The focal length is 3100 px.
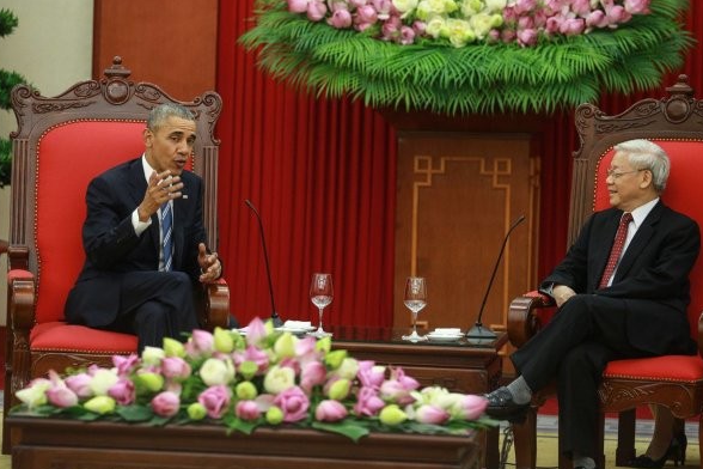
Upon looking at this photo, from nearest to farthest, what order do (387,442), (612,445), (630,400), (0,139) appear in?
1. (387,442)
2. (630,400)
3. (612,445)
4. (0,139)

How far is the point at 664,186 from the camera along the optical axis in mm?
9816

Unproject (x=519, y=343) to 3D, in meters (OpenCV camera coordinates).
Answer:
(0.51, 0.33, 9.45)

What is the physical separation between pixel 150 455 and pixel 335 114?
788 cm

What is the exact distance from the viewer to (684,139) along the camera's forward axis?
1011cm

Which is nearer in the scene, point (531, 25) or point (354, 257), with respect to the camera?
point (531, 25)

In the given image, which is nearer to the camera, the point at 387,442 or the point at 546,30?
the point at 387,442

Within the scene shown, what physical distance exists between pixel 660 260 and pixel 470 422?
3427 mm

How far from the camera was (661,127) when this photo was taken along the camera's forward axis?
1022cm

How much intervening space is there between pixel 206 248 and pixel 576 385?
152 centimetres

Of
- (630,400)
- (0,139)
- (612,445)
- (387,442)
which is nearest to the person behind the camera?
(387,442)

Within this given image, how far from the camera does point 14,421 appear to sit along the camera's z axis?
618 centimetres

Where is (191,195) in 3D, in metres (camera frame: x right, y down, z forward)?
(-0.52, -0.13, 10.08)

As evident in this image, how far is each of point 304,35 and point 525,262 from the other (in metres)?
1.27

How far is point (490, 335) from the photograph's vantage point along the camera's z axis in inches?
380

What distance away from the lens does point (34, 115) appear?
34.0ft

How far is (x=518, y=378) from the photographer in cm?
926

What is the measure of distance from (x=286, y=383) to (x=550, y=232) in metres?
7.65

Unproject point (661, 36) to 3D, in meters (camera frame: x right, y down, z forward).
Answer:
(1.17, -0.75, 11.69)

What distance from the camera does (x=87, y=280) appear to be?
9.72 meters

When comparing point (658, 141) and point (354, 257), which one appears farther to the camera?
point (354, 257)

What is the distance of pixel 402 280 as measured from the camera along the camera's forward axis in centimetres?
1199

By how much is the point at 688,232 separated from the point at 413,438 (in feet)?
12.0
